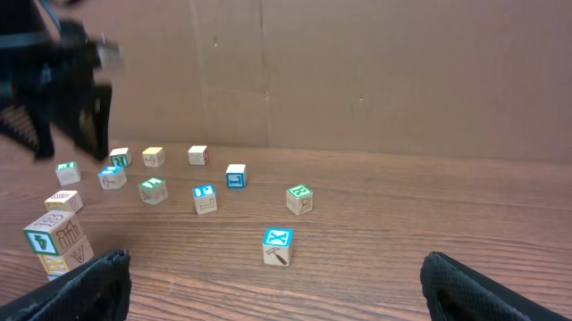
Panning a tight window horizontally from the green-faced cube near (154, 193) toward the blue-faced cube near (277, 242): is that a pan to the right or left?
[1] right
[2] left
[1]

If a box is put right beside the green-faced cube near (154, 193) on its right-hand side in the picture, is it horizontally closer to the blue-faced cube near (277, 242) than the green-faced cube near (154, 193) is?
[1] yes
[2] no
[1]

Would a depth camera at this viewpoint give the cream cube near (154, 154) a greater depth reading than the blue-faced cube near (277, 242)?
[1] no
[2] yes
[2]

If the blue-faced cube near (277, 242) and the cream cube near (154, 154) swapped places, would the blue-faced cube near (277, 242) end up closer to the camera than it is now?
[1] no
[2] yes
[1]

